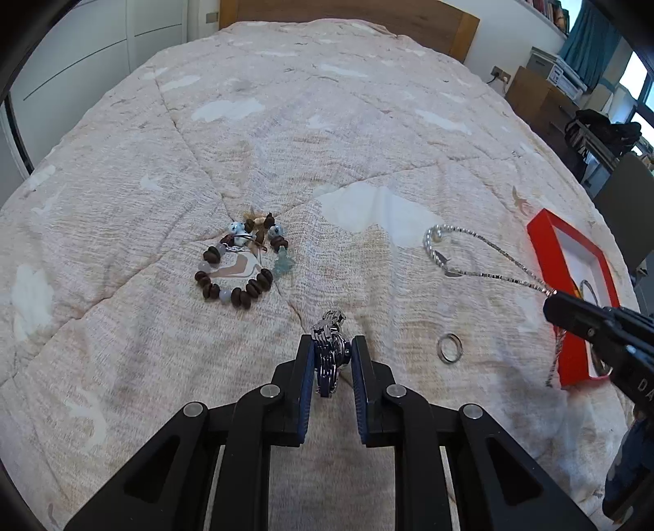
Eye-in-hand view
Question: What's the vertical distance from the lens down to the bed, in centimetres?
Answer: About 13.7 centimeters

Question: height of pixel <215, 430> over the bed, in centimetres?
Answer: About 5.6 centimeters

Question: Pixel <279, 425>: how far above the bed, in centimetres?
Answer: About 5.5 centimeters

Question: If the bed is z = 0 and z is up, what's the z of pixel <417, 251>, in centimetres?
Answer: About 0.0 centimeters

